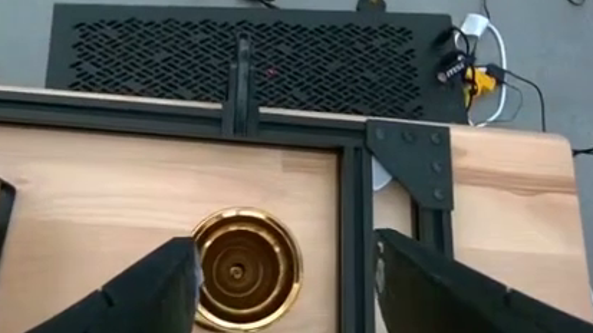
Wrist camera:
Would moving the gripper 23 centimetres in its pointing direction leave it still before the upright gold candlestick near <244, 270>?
No.

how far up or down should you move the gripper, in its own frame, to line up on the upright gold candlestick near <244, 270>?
11.7 centimetres down.

